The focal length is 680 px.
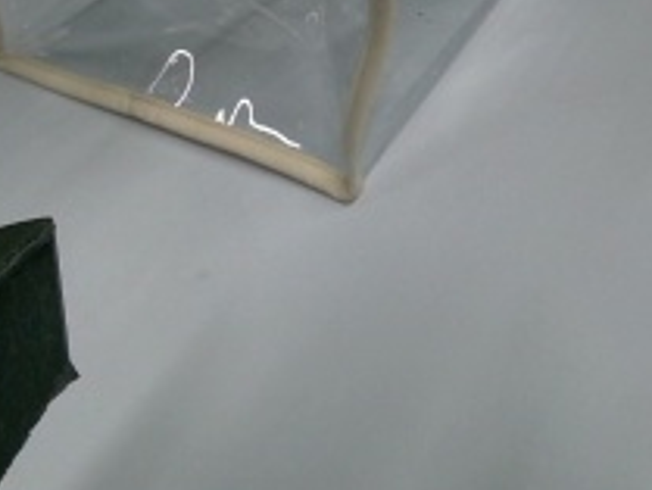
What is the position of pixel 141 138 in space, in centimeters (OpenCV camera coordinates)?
(-8.0, -4.6, 29.2)

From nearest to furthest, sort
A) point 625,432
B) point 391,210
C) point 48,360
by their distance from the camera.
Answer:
point 48,360
point 625,432
point 391,210

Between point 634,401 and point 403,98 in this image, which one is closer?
point 634,401

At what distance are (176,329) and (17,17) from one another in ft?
0.749

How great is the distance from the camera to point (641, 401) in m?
0.208

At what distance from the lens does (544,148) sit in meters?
0.276

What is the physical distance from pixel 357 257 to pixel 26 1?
0.840 ft

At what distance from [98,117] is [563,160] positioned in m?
0.202

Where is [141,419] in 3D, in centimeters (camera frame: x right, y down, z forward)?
(-5.7, 5.4, 21.2)

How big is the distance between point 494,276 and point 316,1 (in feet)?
0.619

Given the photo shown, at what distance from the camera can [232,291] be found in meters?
0.240

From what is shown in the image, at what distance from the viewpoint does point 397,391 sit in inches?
8.44

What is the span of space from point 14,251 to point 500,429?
0.542 feet

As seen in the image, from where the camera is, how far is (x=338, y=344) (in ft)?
0.740

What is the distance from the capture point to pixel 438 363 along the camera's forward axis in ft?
0.721

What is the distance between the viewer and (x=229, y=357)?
0.735 feet

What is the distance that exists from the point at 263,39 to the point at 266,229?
4.80 inches

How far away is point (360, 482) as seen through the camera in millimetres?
198

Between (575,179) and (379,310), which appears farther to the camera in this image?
(575,179)

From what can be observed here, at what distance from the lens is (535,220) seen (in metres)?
0.253

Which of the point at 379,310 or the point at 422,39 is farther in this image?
the point at 422,39

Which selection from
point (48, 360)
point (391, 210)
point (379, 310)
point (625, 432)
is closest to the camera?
point (48, 360)

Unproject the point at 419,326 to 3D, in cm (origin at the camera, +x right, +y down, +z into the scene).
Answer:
(3.1, 2.7, 22.8)
